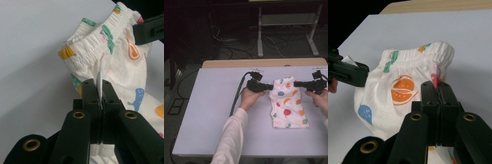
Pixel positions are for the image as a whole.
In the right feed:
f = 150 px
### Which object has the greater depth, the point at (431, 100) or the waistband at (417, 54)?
The waistband at (417, 54).

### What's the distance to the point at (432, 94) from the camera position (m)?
0.087 meters.

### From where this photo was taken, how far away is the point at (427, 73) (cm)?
12.5 centimeters.

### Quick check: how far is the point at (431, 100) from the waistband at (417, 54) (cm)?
7.6 centimeters.

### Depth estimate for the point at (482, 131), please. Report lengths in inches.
2.3 inches.

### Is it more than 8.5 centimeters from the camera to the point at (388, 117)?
Yes.

